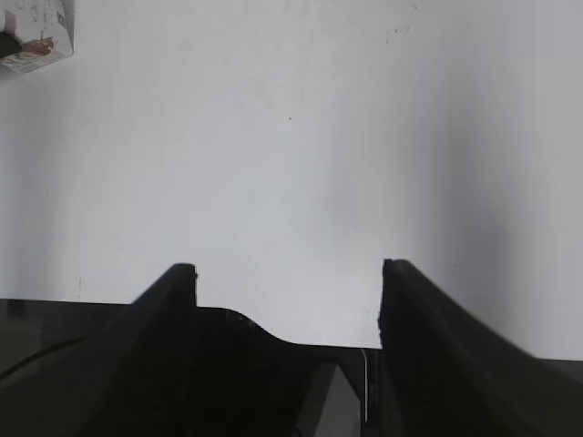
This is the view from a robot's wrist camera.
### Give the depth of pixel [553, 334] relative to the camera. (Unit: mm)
Depth: 306 mm.

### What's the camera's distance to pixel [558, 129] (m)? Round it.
0.31 m from the camera.

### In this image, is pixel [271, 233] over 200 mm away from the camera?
yes

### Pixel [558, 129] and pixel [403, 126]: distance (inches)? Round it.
Just about 4 in.

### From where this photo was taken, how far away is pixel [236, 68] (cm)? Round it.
Depth: 36 cm.

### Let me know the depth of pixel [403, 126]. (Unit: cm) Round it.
It's roughly 33 cm from the lens.

